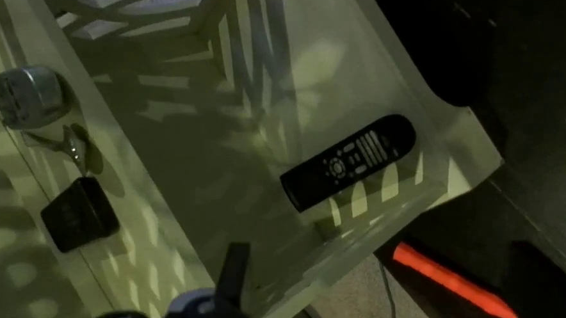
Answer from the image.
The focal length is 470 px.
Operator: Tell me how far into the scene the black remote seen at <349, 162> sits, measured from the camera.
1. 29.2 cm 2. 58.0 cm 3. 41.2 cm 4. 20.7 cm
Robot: 2.
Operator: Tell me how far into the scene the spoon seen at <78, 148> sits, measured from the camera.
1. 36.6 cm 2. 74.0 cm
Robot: 1.
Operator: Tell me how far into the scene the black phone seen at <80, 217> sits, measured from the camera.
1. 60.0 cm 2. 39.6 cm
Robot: 2.
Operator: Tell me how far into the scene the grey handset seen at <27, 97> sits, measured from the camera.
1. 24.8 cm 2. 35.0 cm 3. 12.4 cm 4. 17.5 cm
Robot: 2.
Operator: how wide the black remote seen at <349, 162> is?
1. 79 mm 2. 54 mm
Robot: 2.
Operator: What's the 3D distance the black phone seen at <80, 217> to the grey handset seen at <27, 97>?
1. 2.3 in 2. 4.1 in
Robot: 2.
